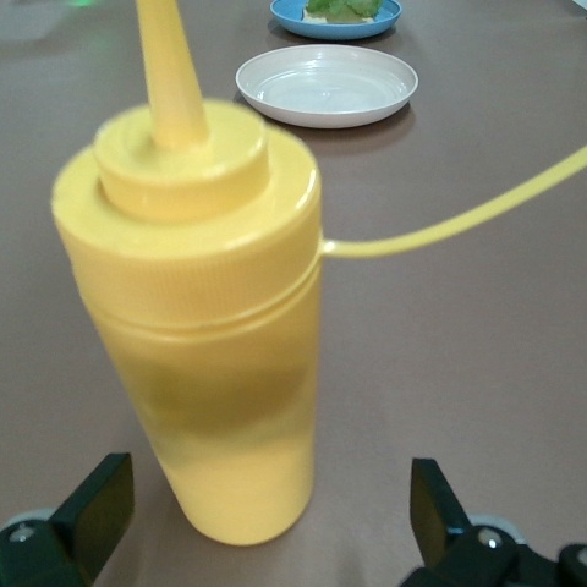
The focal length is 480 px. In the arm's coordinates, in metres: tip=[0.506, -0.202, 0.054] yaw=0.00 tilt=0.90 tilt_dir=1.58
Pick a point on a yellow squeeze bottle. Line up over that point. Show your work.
Yellow squeeze bottle: pixel (186, 213)
Spot straight below the gripper: (276, 467)
Offset right in the picture ≈ -0.013 m
Offset up in the picture ≈ 0.008 m
Picture right, in the arm's axes = (cos(yaw), sin(yaw)) = (cos(0.00), sin(0.00)) = (1.000, 0.000)
Picture up, in the arm's axes = (-sin(yaw), cos(yaw)) = (0.000, 1.000)
Move = offset right × picture right + offset up × picture up = -0.013 × (1.000, 0.000) + 0.008 × (0.000, 1.000) = (-0.013, 0.008) m
Goal = tip + move = (0.506, -0.202) + (-0.013, 0.008) = (0.493, -0.194) m
Length of the move = √((-0.013)² + 0.008²) = 0.015 m
Lined up before the move (within 0.02 m)? 0.015 < 0.02, so yes
